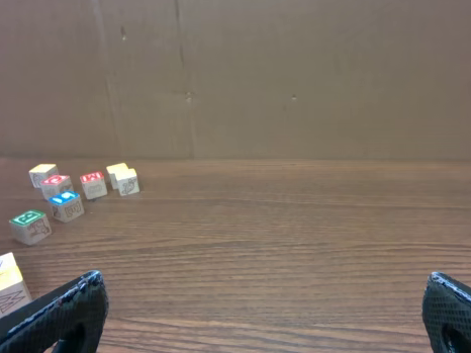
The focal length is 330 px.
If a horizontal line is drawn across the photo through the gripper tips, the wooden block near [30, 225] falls above it.
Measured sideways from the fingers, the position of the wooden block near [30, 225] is 28.8 cm left.
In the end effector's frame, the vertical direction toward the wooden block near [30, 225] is down.
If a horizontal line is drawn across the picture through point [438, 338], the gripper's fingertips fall above it.
